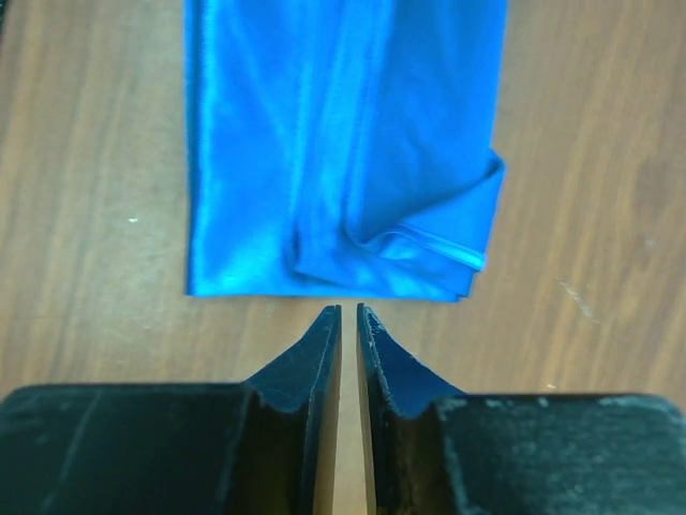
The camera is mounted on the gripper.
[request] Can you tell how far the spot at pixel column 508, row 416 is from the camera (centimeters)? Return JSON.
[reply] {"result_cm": 3.2}
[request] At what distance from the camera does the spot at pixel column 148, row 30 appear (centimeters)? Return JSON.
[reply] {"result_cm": 19.8}
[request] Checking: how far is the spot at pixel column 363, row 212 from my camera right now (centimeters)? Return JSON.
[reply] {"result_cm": 22.6}
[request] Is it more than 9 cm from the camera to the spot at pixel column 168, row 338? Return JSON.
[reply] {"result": true}
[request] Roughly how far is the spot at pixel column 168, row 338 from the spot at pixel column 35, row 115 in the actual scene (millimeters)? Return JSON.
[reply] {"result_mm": 120}
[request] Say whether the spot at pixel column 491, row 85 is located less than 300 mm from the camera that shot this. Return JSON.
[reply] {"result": true}
